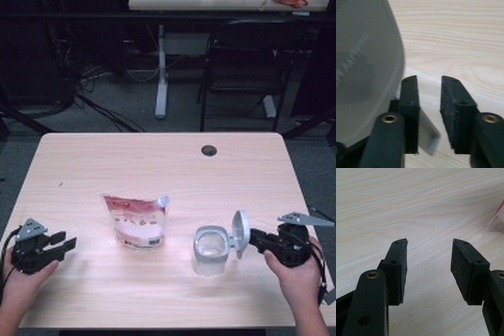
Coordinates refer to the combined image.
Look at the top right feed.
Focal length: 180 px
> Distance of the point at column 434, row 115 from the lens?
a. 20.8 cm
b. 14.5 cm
a
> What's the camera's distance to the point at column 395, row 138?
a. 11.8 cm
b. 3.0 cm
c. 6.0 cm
c
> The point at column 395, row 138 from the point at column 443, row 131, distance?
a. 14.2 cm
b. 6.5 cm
a
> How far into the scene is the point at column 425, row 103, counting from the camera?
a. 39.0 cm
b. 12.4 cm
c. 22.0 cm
c
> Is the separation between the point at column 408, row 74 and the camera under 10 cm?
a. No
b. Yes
a
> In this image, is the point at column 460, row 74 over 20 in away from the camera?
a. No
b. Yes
a
